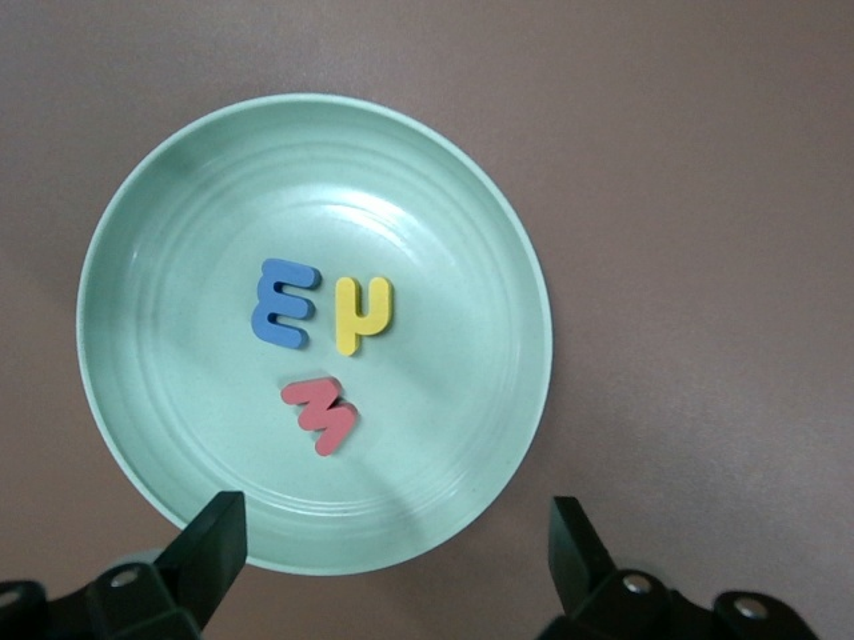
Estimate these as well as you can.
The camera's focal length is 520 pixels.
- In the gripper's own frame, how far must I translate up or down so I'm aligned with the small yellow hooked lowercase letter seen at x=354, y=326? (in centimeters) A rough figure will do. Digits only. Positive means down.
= -6
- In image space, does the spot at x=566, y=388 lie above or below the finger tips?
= above
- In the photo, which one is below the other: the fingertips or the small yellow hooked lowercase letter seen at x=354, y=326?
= the fingertips
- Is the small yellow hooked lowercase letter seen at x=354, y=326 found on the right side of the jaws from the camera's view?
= no
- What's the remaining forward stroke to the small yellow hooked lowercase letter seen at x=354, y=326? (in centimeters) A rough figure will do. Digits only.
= 7
